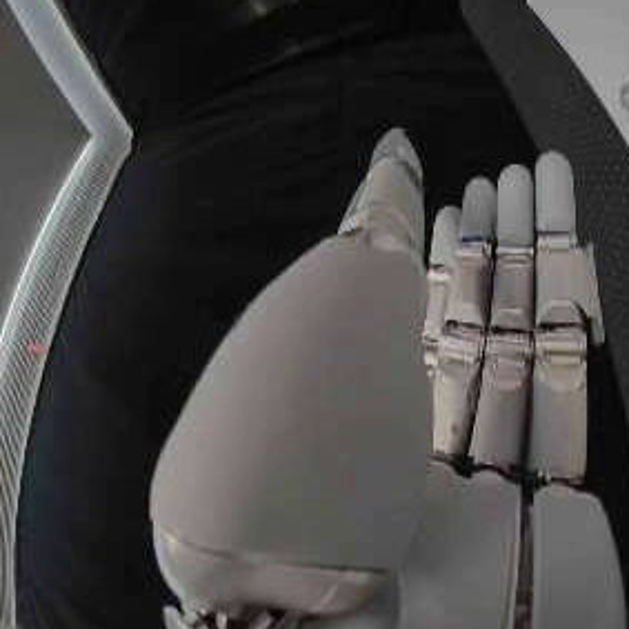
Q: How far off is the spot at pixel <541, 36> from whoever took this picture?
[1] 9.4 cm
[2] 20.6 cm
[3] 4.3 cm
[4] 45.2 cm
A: [2]
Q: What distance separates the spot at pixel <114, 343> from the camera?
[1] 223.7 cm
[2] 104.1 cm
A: [2]
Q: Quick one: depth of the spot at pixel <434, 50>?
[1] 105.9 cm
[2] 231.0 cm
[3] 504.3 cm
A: [1]
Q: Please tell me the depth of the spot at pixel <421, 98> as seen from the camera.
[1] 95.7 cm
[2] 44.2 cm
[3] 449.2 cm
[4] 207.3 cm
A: [1]
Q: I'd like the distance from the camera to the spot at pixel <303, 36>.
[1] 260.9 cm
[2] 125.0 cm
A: [2]
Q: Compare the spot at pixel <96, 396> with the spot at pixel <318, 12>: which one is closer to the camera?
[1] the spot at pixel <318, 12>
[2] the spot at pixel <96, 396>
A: [2]
